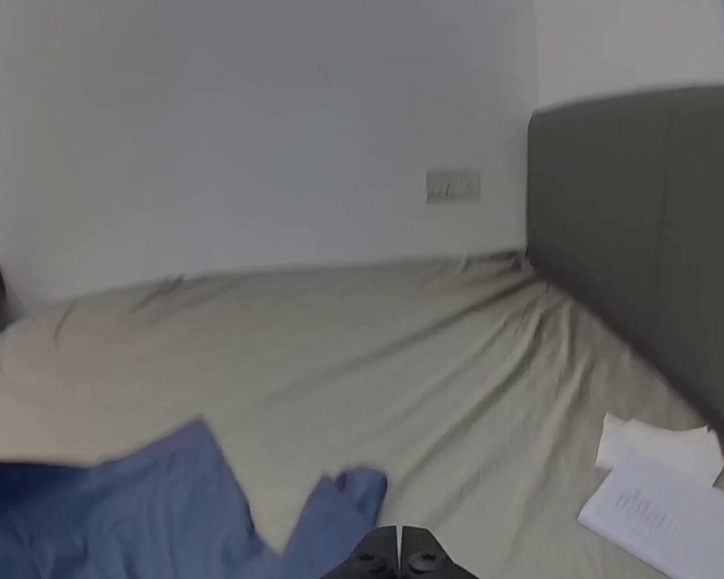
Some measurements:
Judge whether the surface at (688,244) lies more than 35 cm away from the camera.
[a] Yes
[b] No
a
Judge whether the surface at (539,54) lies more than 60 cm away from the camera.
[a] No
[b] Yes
b
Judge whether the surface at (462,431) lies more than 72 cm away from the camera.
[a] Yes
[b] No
b
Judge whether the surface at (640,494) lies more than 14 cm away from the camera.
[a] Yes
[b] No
a
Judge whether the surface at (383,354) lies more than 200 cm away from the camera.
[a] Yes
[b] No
b
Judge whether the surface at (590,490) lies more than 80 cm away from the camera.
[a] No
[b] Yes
a
